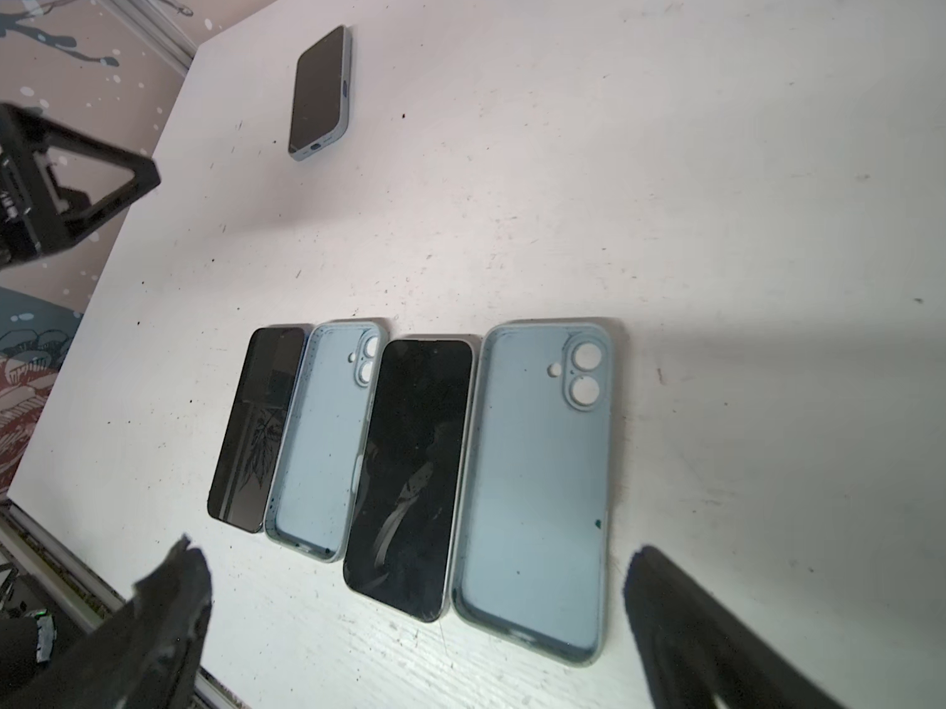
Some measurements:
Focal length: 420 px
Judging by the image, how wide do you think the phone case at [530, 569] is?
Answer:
About 7.6 cm across.
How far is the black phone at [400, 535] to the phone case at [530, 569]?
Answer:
Estimated: 7.6 cm.
